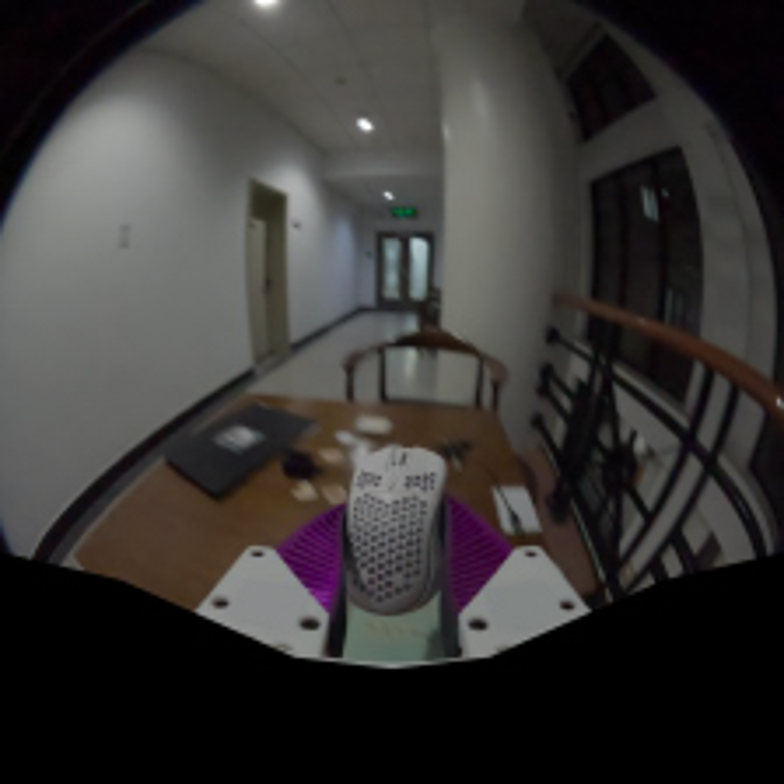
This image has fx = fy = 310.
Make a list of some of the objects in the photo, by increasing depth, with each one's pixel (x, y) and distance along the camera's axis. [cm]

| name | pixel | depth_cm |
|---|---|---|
| white paper | [512, 495] | 46.8 |
| small black object | [295, 463] | 49.8 |
| black laptop | [236, 446] | 55.7 |
| small black object | [453, 449] | 59.5 |
| wooden chair | [432, 337] | 141.1 |

